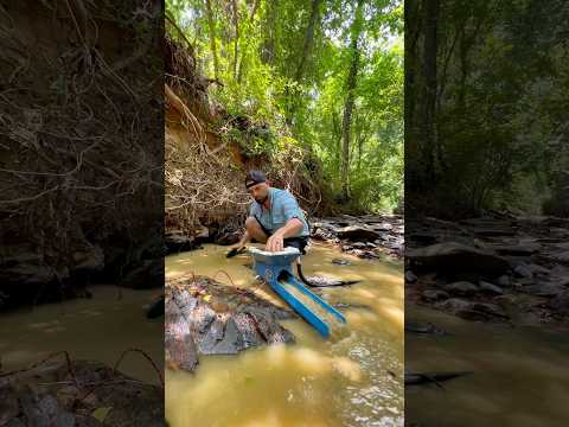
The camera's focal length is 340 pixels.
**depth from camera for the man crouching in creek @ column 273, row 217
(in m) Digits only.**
3.69

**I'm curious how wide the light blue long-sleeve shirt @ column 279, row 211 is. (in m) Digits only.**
0.62

